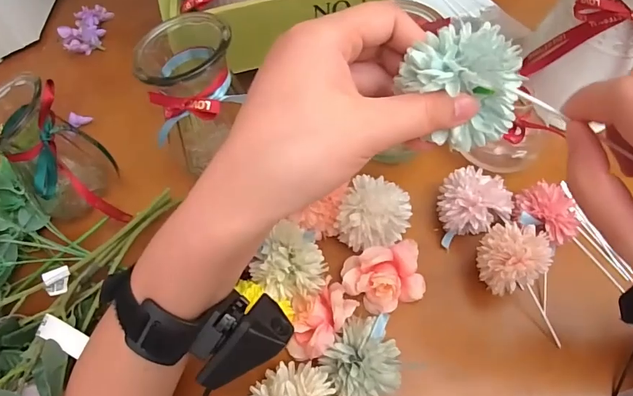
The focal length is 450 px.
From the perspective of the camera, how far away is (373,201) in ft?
1.12

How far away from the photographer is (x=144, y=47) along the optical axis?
0.31 meters

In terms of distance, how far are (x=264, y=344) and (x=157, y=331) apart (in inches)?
2.27

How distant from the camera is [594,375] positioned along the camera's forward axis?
0.32 m

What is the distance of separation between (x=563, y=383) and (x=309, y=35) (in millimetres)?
342

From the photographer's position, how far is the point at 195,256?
0.19 meters

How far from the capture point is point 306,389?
293 mm

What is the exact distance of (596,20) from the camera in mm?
318

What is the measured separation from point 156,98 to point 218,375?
0.669 ft

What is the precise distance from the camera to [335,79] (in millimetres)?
182

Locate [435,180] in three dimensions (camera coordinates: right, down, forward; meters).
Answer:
(0.106, -0.017, 0.391)

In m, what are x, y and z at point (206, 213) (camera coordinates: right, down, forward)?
(-0.046, 0.006, 0.184)

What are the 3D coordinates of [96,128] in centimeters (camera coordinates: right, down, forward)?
(-25.1, -8.7, 46.4)

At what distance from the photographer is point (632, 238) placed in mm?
139

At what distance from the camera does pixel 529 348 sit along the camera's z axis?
1.096ft
